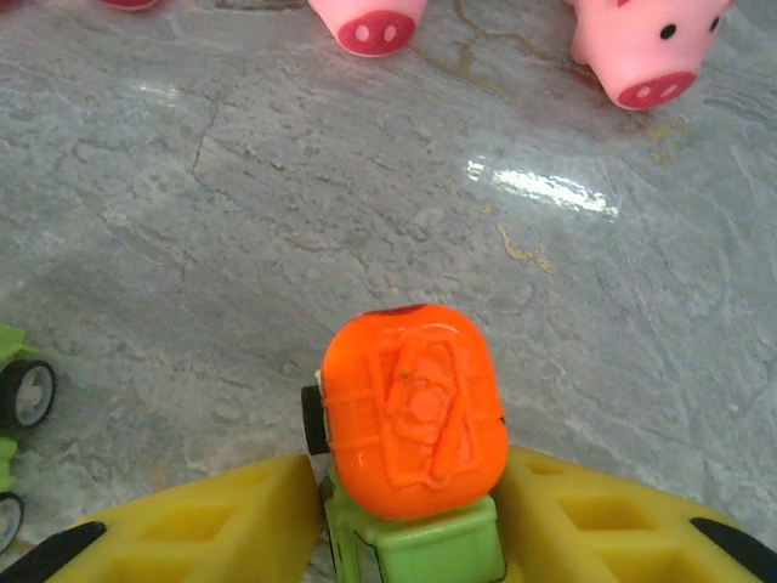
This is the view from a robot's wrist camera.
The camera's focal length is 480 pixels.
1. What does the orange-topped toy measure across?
about 2.4 cm
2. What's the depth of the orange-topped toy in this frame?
about 6.3 cm
